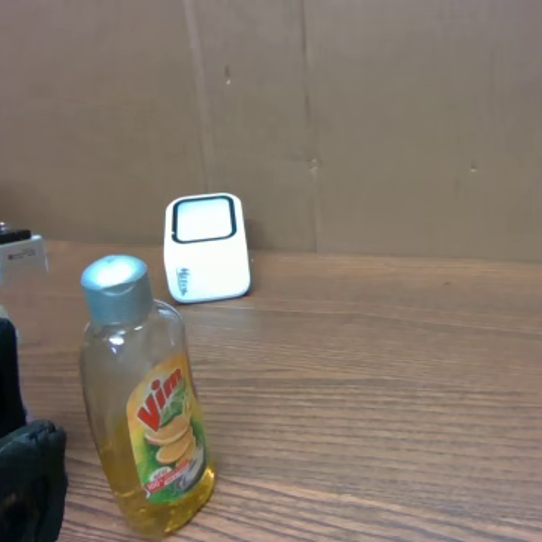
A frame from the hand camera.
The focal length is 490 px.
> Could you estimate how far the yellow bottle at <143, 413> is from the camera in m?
0.251
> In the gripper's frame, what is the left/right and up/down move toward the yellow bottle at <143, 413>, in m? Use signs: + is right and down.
-0.093, 0.101
